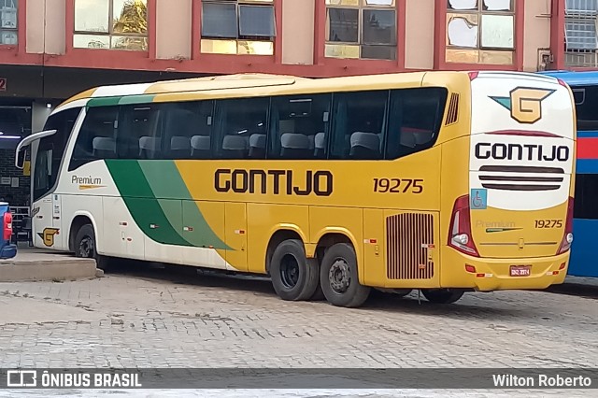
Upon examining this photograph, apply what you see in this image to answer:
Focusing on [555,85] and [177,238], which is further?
[177,238]

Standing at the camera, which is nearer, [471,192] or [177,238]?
[471,192]

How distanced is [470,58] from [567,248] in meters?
14.0

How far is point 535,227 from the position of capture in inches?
590

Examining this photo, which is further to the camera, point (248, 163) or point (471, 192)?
point (248, 163)

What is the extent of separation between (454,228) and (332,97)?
3.04m

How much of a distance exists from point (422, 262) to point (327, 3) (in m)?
14.5

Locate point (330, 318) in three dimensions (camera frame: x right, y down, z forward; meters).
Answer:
(0.43, 1.62, 14.73)

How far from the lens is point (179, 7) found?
27.4m

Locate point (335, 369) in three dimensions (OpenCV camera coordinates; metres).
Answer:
(0.36, 1.65, 10.52)

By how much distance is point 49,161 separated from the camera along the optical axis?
22.3 metres

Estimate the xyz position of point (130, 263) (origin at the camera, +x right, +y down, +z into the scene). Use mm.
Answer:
(-3486, 1342, 22422)

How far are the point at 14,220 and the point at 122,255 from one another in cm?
1008

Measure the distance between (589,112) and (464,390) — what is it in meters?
10.0

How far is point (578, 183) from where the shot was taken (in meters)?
18.7

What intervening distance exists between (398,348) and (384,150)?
411cm

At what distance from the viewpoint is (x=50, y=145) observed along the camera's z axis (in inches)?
884

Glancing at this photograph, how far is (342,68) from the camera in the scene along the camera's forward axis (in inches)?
1094

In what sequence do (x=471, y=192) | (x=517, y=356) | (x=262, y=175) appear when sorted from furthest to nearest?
(x=262, y=175) → (x=471, y=192) → (x=517, y=356)

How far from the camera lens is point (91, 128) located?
69.1 feet

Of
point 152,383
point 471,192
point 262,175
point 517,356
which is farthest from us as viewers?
point 262,175

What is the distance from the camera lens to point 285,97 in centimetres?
1702

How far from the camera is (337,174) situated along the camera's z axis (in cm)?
1603
